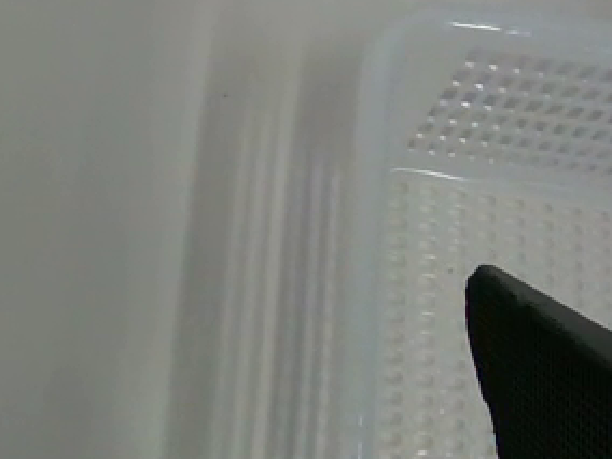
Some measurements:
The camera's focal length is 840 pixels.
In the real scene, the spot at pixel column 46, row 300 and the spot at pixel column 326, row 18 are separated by 8.2 inches, point to point.
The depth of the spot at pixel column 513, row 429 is 5.2 inches.
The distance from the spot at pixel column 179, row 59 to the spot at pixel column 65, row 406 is 7.1 inches.
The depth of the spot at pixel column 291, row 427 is 15.6 inches.
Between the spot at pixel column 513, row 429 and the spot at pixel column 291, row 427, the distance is 10.8 inches.
